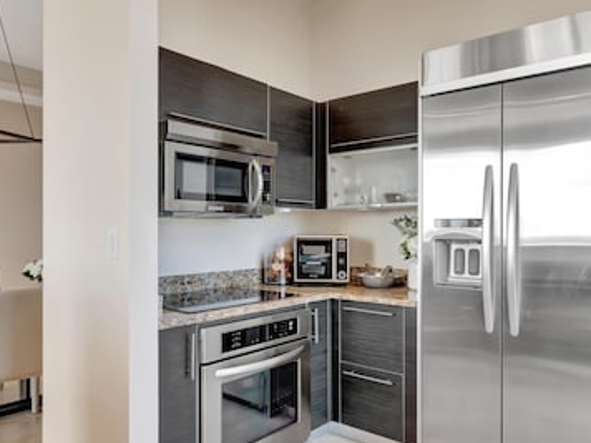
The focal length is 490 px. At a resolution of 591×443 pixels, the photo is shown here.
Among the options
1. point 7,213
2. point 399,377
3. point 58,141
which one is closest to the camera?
point 58,141

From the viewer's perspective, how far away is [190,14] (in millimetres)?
2838

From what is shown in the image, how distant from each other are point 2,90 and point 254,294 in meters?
3.77

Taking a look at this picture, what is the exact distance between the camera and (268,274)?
132 inches

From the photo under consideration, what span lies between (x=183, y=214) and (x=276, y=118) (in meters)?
0.98

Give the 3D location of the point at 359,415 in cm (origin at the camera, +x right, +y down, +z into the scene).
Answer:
(37, 114, 283)

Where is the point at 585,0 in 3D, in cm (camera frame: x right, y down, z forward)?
(152, -116, 262)

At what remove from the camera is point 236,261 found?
3.19 m

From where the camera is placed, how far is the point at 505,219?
224 centimetres

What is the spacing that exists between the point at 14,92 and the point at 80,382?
3941 millimetres

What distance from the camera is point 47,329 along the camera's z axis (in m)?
2.29

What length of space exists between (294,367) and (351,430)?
1.94 feet

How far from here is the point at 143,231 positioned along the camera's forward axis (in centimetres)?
187

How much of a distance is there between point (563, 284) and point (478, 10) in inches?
69.0

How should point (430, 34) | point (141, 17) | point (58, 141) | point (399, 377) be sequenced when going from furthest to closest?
point (430, 34)
point (399, 377)
point (58, 141)
point (141, 17)

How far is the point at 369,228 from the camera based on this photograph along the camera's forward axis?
11.3 ft

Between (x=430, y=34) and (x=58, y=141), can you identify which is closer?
(x=58, y=141)

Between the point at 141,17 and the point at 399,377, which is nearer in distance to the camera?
the point at 141,17

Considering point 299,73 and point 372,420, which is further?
point 299,73

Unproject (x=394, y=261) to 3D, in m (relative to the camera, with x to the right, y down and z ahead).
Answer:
(0.67, 0.27, 3.31)

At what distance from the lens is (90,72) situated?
2.04 meters

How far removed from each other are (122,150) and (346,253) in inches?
69.5

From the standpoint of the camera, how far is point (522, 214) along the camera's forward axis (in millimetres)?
2206
